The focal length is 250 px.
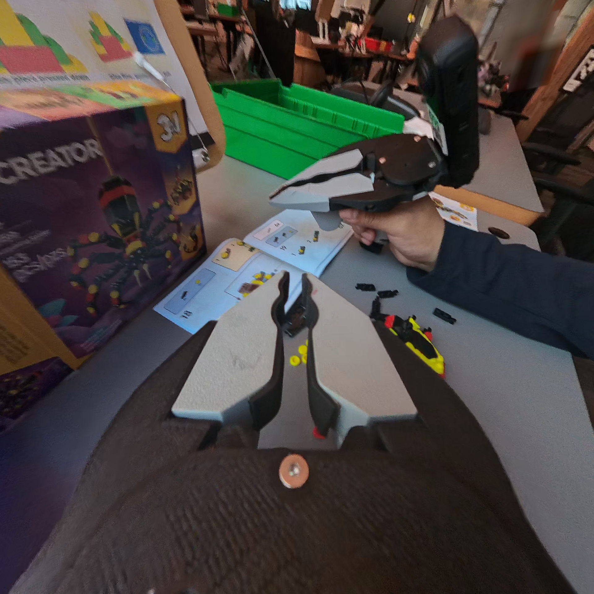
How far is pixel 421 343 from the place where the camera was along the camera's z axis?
0.20 m

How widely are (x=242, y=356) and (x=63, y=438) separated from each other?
0.508 feet

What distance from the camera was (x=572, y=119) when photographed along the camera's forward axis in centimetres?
203.2

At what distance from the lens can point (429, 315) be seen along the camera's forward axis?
0.27m

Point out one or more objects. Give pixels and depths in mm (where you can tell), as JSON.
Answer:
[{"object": "purple lego box", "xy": [96, 225], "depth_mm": 150}, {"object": "sleeve", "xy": [514, 282], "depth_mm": 249}, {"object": "grey table", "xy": [482, 418]}, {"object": "open instruction booklet", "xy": [257, 257], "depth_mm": 260}, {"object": "green bin", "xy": [289, 122], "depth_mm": 371}]

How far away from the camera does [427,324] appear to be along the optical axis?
0.844 feet

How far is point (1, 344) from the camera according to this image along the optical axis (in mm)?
128

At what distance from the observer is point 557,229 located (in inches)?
34.81

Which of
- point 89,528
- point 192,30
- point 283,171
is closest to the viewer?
point 89,528

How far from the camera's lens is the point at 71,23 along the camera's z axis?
193 millimetres

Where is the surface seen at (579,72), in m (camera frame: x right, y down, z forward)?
(2.499, -1.987, 2.206)

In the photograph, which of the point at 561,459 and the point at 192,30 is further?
the point at 192,30

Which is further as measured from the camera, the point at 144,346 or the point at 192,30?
the point at 192,30

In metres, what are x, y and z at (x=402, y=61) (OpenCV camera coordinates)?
(1.912, -4.259, 4.511)

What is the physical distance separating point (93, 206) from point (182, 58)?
0.24 metres

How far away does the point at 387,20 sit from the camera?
169.10 inches

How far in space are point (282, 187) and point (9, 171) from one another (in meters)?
0.19

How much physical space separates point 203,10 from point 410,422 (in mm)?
5494
